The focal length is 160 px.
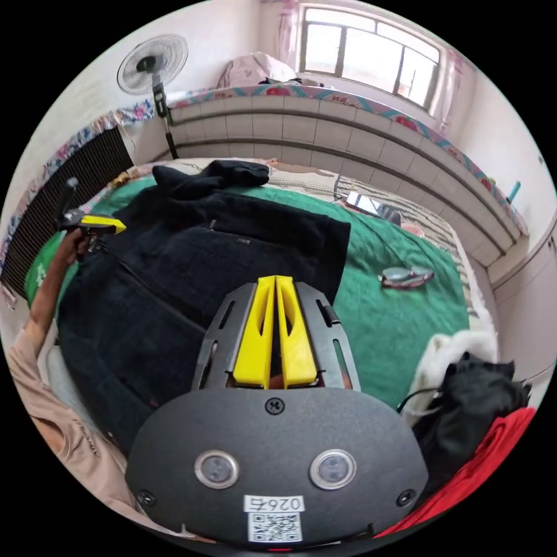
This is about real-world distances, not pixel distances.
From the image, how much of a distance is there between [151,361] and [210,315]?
123 mm

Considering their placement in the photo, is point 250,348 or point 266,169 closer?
point 250,348

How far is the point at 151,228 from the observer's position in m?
0.33

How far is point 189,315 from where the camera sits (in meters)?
0.22

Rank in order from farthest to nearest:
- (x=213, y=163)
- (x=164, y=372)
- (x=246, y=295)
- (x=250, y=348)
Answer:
(x=213, y=163)
(x=164, y=372)
(x=246, y=295)
(x=250, y=348)

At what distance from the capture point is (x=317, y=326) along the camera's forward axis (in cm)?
7.9

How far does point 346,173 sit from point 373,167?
19.6 cm

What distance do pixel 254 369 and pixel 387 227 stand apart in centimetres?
41.8

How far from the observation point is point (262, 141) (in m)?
0.89

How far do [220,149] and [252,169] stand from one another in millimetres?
1058

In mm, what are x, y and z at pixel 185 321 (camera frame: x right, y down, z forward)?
(-142, 59, 219)

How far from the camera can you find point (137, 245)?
302mm

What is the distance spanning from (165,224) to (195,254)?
162 millimetres

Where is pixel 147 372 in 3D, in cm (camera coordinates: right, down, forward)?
(-20.2, 13.7, 17.7)

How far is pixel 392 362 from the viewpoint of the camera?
0.702ft

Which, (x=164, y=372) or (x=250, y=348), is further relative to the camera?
(x=164, y=372)

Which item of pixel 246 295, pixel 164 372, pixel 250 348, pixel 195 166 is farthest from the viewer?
pixel 195 166

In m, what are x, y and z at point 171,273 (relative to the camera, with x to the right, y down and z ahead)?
(-0.197, -0.017, 0.258)

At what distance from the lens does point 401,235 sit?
1.069ft

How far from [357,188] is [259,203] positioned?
34.4 cm

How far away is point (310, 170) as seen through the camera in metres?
0.48

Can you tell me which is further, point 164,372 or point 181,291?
point 181,291

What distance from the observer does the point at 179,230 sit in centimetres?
31.7
